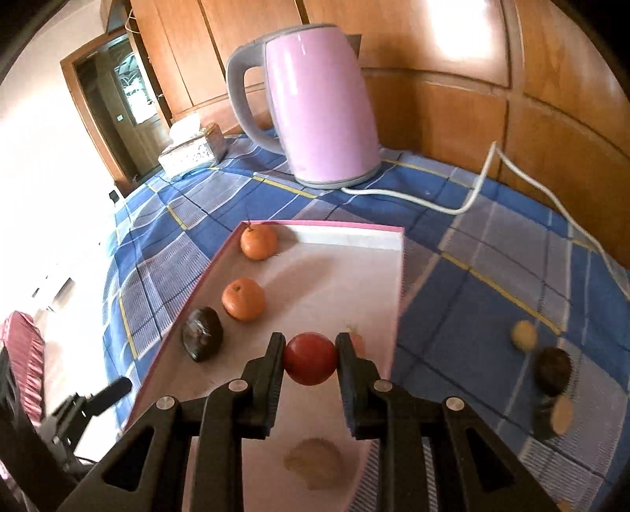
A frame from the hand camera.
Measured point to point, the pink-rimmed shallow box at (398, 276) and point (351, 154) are 195 mm apart.
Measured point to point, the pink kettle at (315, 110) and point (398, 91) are 199 mm apart.
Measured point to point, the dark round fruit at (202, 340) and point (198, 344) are 6 mm apart.
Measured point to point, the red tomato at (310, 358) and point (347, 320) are 106 mm apart.
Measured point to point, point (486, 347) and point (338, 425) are 138 mm apart.
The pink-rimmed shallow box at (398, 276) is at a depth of 194 mm.
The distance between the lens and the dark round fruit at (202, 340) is 188 mm.
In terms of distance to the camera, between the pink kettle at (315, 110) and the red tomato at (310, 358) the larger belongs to the pink kettle.
